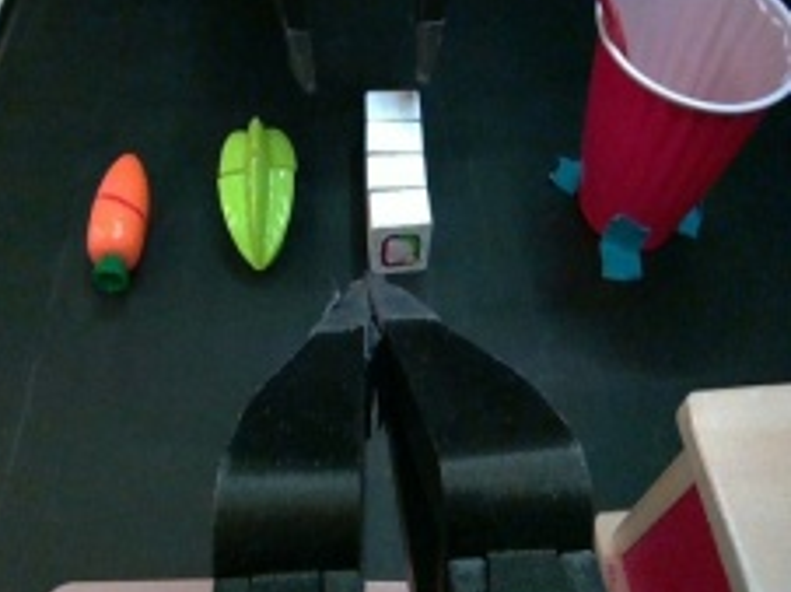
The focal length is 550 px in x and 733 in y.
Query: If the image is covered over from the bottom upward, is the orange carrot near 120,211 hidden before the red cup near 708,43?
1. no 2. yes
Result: 2.
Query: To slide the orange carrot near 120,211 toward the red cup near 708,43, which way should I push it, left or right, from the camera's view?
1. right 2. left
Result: 1.
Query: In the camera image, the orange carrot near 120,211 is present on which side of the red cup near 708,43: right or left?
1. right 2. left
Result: 2.
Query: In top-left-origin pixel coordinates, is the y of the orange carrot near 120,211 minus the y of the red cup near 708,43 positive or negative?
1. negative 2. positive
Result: 2.
